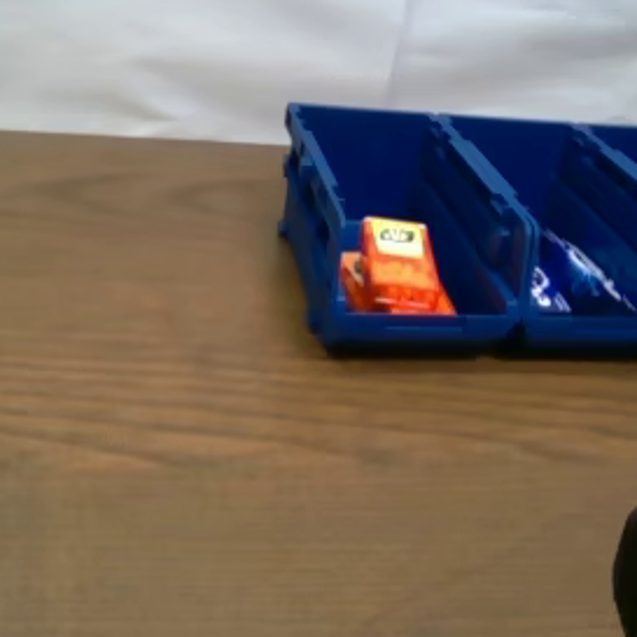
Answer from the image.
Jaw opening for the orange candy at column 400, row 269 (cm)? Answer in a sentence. A gripper closing on the orange candy at column 400, row 269 needs an opening of about 5.0 centimetres.
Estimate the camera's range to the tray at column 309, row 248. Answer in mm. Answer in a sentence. The range from the camera to the tray at column 309, row 248 is 426 millimetres.
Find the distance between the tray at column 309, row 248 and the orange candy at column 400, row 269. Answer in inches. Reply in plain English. Straight-line distance, the tray at column 309, row 248 to the orange candy at column 400, row 269: 2.2 inches.
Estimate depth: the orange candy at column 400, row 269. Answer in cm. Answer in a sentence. Along the camera's viewing axis, the orange candy at column 400, row 269 is 39.4 centimetres out.
